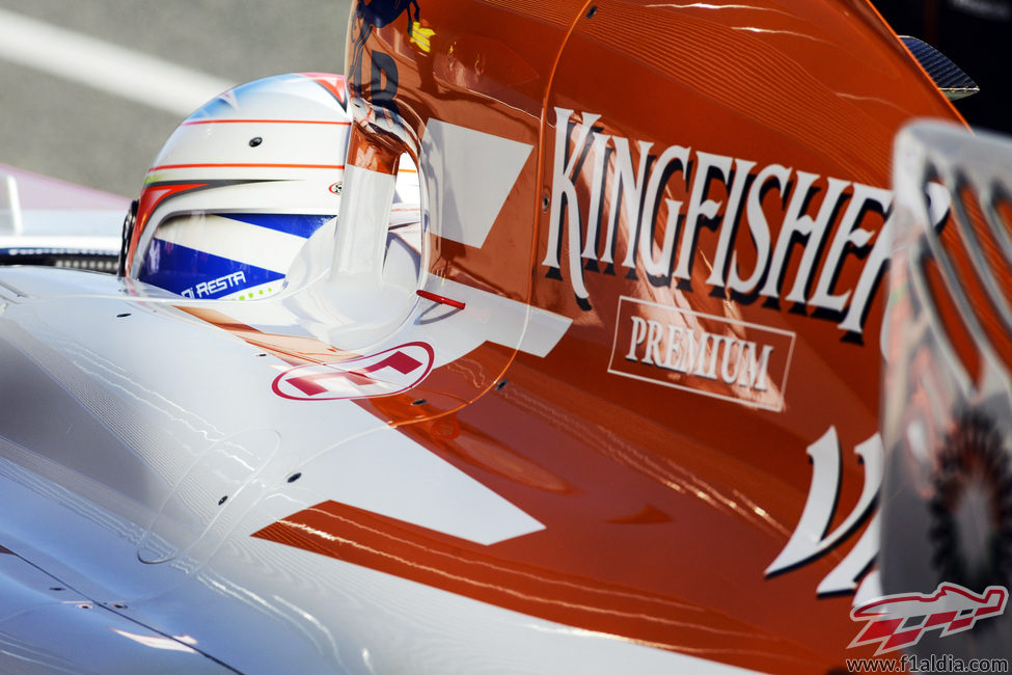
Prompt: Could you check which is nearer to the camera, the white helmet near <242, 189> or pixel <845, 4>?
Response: Pixel <845, 4>.

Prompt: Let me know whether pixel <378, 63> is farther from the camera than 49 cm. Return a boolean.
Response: True

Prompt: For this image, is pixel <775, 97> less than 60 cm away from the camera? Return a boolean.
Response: False

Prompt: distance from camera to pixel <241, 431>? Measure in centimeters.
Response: 108.8 cm.

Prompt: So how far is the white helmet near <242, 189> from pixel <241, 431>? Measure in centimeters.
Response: 65.6 cm.

